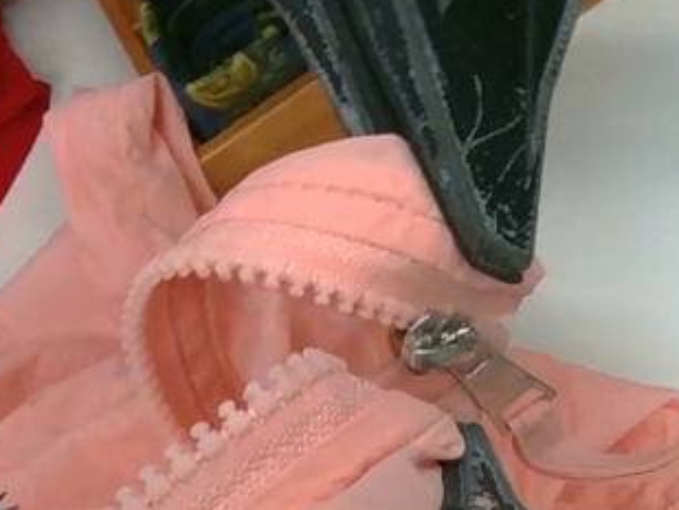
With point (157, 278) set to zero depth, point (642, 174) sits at 18.2 centimeters.
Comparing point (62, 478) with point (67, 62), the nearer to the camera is point (62, 478).
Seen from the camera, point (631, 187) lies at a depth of 31.9 centimeters.
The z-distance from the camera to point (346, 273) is 12.9 centimeters.
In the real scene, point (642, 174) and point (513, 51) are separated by 19.3 centimeters, point to point.
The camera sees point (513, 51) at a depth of 14.3 centimeters.
